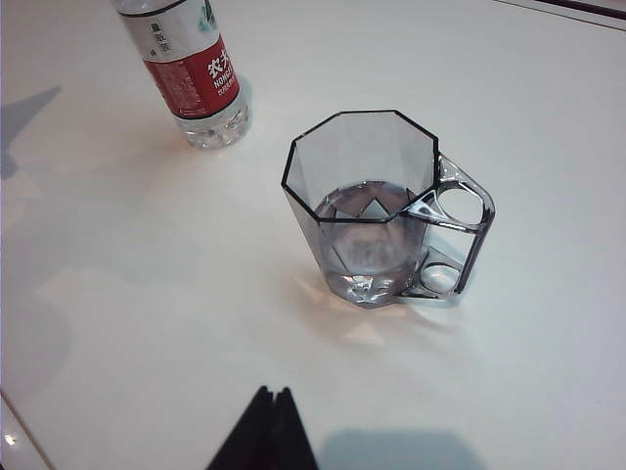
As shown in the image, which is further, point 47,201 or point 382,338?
point 47,201

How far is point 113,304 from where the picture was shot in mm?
318

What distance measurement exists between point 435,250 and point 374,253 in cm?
7.5

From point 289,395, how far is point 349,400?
3.5cm

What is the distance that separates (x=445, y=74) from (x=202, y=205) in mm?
247

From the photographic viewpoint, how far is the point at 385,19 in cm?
47.7

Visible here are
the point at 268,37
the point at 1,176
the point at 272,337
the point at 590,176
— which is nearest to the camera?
the point at 272,337

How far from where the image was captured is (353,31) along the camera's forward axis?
0.47 m

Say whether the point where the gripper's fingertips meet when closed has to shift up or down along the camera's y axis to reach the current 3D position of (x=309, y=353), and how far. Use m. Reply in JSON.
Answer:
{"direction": "down", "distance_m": 0.037}

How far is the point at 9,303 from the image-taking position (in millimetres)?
333

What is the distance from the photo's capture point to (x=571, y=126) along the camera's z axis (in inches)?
13.72

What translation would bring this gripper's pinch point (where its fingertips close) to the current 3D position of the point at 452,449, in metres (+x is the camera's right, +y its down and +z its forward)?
(0.078, 0.075, 0.137)

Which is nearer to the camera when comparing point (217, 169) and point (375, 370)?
point (375, 370)

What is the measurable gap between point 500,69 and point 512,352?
265 mm

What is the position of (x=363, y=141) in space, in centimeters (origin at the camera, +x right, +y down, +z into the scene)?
(2.6, -5.2, 25.3)

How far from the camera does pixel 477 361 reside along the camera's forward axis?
0.841ft

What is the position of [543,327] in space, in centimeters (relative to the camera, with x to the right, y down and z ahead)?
(13.2, 5.5, 26.2)

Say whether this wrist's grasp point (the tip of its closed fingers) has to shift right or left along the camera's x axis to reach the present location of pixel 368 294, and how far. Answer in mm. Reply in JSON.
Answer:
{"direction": "right", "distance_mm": 39}

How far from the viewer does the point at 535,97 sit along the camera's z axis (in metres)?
0.37

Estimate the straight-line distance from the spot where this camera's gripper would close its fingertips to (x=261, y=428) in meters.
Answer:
0.01

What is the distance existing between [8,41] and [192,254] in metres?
0.49

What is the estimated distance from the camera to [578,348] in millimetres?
252

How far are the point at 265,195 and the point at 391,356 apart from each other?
6.39 inches

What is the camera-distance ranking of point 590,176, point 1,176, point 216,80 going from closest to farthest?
point 590,176 < point 216,80 < point 1,176

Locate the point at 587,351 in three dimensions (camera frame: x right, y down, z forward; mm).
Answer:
(151, 66, 251)

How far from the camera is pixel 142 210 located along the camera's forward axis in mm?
367
